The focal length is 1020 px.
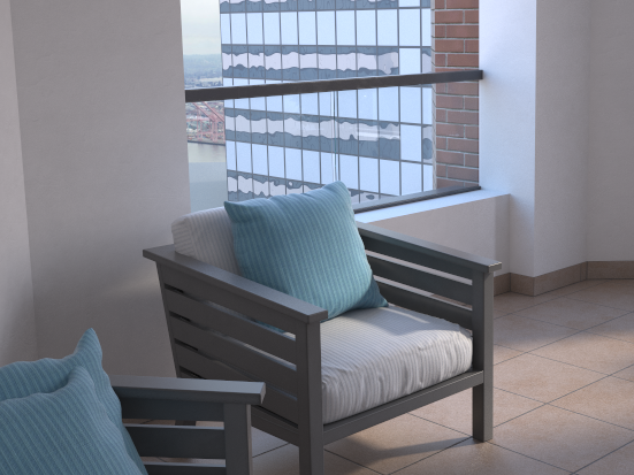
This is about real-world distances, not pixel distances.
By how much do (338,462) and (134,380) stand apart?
117 centimetres

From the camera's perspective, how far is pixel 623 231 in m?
5.18

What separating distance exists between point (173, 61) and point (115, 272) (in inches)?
28.6

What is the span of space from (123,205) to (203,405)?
1366mm

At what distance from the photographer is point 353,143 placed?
4.51 meters

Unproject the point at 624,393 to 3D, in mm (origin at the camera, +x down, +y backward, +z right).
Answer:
(570, -3656, 1116)

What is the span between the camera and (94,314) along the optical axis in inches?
134

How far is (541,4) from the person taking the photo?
4694 mm

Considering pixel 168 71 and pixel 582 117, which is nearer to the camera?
pixel 168 71

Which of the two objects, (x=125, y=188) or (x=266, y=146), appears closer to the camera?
(x=125, y=188)

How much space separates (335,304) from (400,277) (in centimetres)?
39

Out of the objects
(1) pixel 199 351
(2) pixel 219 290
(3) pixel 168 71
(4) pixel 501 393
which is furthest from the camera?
(4) pixel 501 393

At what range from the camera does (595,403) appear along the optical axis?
3.58 m

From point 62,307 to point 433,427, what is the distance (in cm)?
127

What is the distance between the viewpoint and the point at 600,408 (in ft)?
11.6

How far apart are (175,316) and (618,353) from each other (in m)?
1.89

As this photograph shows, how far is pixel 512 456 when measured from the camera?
10.4 feet

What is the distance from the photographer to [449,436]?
11.0ft

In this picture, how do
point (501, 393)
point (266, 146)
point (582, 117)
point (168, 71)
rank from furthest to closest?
point (582, 117), point (266, 146), point (501, 393), point (168, 71)

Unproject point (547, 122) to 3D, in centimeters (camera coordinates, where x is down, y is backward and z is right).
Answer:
(-56, -485, 111)

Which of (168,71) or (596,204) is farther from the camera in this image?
(596,204)

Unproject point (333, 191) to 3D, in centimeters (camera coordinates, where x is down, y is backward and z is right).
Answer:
(-15, -339, 5)

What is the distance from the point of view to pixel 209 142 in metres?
4.01
